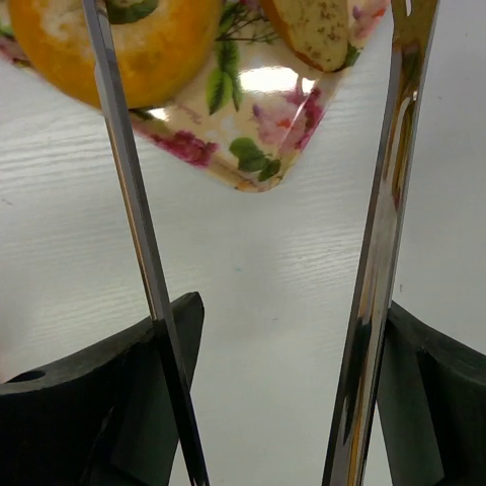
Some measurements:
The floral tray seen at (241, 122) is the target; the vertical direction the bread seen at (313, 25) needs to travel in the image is down.
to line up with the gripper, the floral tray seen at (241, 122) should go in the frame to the right.
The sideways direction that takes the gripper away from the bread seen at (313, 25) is left.
